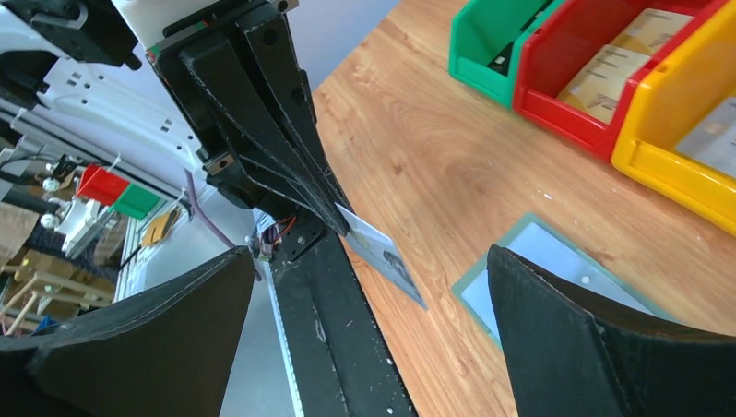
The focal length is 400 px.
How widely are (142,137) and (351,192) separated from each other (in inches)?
10.49

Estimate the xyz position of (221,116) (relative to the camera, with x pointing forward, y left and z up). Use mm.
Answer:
(207, 77, 48)

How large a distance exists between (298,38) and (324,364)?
1.955ft

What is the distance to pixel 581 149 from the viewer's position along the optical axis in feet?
1.192

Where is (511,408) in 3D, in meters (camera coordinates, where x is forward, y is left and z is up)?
(0.301, -0.110, -0.153)

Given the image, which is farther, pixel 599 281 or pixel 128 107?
pixel 128 107

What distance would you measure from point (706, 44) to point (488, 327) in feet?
0.835

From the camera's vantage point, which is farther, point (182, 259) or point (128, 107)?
point (182, 259)

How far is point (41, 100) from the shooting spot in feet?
1.428

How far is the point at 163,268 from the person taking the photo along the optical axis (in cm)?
81.8

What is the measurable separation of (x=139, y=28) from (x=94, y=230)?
137.4 cm

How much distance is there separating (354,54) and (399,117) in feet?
0.808

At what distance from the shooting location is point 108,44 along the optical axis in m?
0.259

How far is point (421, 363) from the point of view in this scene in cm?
36.6

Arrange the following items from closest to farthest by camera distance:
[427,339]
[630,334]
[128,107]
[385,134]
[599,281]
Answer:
[630,334], [599,281], [427,339], [128,107], [385,134]

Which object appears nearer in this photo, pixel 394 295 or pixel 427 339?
pixel 427 339

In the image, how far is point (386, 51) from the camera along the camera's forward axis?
66.7cm

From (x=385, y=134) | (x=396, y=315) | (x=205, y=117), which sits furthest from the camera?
(x=385, y=134)

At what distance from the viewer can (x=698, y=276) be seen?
0.266m

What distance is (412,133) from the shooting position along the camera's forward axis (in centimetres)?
52.6

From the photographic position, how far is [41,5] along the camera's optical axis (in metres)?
0.248

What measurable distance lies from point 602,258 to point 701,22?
176 mm

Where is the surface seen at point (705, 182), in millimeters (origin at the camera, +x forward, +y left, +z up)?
(251, -217, 17)
